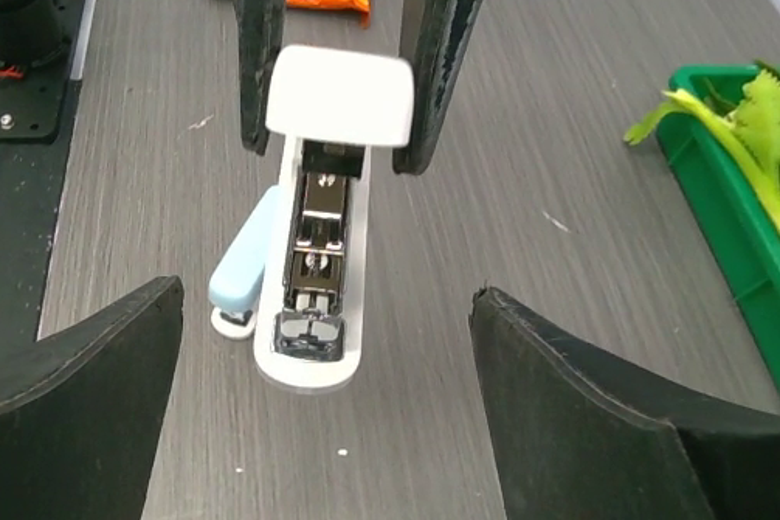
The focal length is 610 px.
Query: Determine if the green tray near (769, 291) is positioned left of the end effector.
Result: No
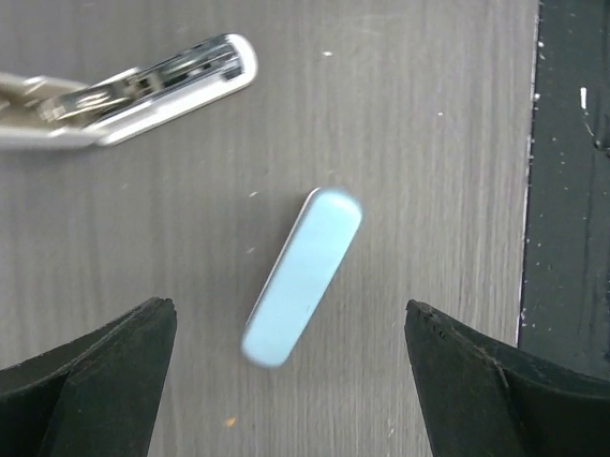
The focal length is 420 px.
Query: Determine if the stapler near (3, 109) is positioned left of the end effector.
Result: Yes
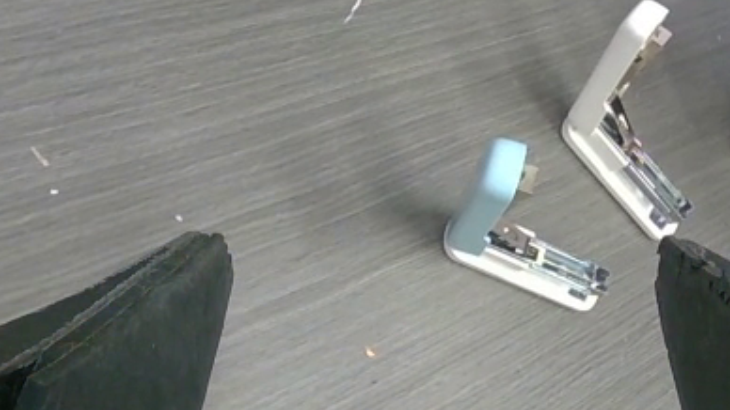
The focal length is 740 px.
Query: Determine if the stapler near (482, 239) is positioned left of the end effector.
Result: No
